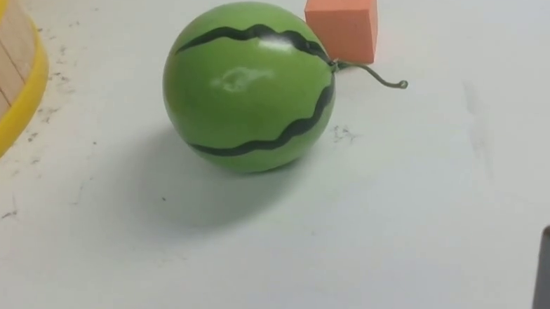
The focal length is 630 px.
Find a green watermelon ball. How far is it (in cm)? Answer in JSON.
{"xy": [247, 80], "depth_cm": 25.3}
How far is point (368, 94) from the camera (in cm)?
33.4
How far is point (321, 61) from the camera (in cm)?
27.4
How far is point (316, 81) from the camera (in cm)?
27.0
